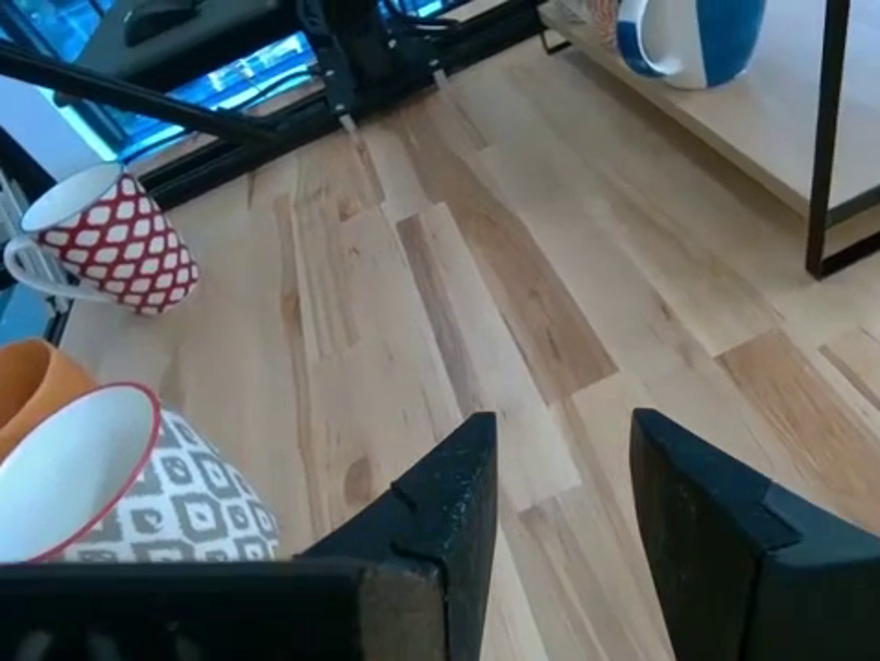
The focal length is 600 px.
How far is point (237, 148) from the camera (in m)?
0.644
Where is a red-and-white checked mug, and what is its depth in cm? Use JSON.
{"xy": [95, 222], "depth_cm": 42.9}
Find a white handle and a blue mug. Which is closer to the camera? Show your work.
White handle: at (21, 242), depth ~ 43.3 cm
Blue mug: at (685, 37), depth ~ 36.1 cm
Compare the depths: 36.1 < 43.3
Closer: blue mug
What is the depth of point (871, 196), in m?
0.290
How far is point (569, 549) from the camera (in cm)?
26.6
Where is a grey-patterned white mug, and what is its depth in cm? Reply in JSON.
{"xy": [118, 517], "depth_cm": 22.4}
